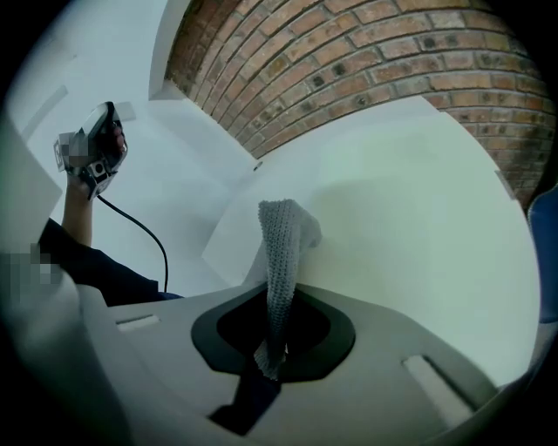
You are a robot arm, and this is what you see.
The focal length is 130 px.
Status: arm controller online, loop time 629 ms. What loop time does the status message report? The reported loop time is 629 ms.
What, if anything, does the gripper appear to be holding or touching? It appears to be holding a grey, knitted-looking piece of fabric.
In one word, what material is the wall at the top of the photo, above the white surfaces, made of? Brick
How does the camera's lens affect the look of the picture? The wide-angle lens bends straight lines and leaves the corners dark.
Range to pixel (276,145) (centimetres)? 60.9
Estimate the distance between the camera and the cloth located at (283,239). (in centimetres) 8.3
Range to pixel (279,238) (centimetres)? 8.3
